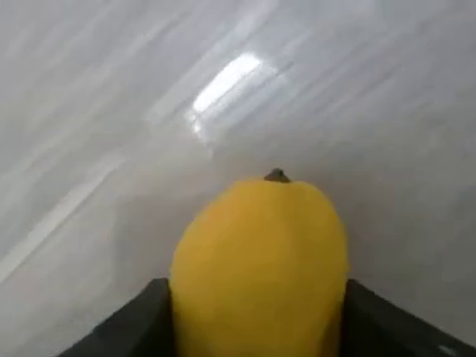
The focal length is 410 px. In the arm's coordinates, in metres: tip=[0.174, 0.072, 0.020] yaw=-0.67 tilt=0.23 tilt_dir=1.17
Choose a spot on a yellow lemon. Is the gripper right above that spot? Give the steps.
Yellow lemon: at (258, 301)
Where the gripper would land: (254, 300)
Error right in the picture ≈ 0.000 m
Error up in the picture ≈ 0.006 m
Picture right, in the arm's axes = (cos(yaw), sin(yaw)) = (cos(-0.67), sin(-0.67)) = (0.784, -0.621)
Picture up, in the arm's axes = (-sin(yaw), cos(yaw)) = (0.621, 0.784)
Move = error right · picture right + error up · picture up = 0.000 · (0.784, -0.621) + 0.006 · (0.621, 0.784) = (0.004, 0.005) m
Target = tip + move = (0.174, 0.072) + (0.004, 0.005) = (0.178, 0.077) m
Length of the move = √(0.004² + 0.005²) = 0.006 m
Lined up (within 0.02 m)? 0.006 < 0.02, so yes
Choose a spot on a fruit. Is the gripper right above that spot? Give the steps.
Fruit: at (189, 314)
Where the gripper would land: (254, 300)
Error right in the picture ≈ -0.015 m
Error up in the picture ≈ 0.002 m
Picture right, in the arm's axes = (cos(yaw), sin(yaw)) = (cos(-0.67), sin(-0.67)) = (0.784, -0.621)
Picture up, in the arm's axes = (-sin(yaw), cos(yaw)) = (0.621, 0.784)
Move = error right · picture right + error up · picture up = -0.015 · (0.784, -0.621) + 0.002 · (0.621, 0.784) = (-0.011, 0.011) m
Target = tip + move = (0.174, 0.072) + (-0.011, 0.011) = (0.163, 0.083) m
Length of the move = √((-0.011)² + 0.011²) = 0.016 m
Lined up (within 0.02 m)? 0.016 < 0.02, so yes
